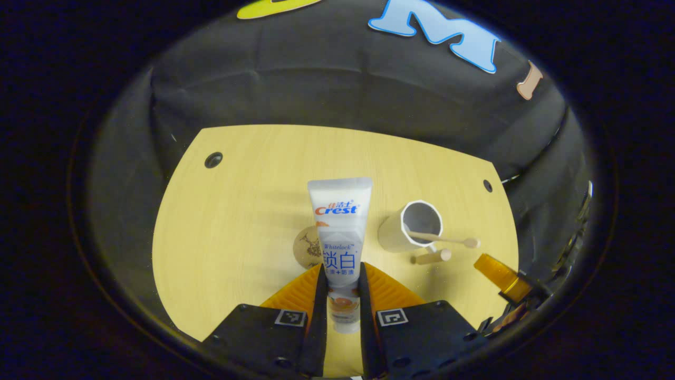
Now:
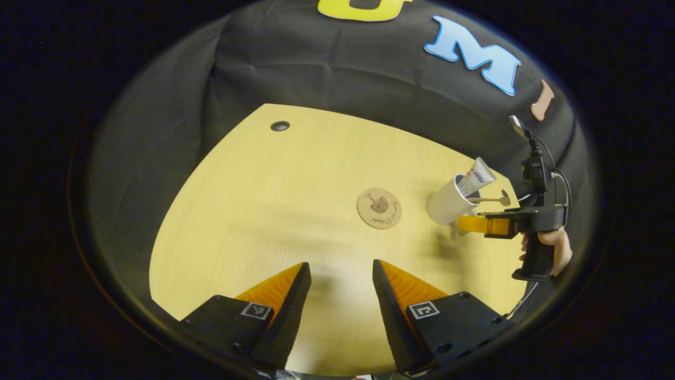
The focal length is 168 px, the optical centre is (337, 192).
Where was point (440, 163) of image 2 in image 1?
[401, 165]
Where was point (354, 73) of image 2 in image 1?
[283, 74]
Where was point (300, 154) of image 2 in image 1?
[233, 195]
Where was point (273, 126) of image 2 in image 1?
[207, 162]
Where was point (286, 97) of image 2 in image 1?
[220, 117]
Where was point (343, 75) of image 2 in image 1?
[271, 79]
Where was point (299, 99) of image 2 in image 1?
[235, 115]
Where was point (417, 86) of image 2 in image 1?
[365, 73]
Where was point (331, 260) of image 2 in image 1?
hidden
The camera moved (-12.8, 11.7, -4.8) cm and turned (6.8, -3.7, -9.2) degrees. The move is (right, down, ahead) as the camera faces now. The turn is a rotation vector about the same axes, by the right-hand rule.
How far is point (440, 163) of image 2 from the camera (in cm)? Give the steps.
Same point in image 1: (401, 165)
Lens distortion: too large to triangulate
Depth ≈ 47.7 cm
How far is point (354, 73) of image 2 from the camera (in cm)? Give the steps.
Same point in image 1: (283, 74)
Lens distortion: too large to triangulate
Depth ≈ 44.3 cm
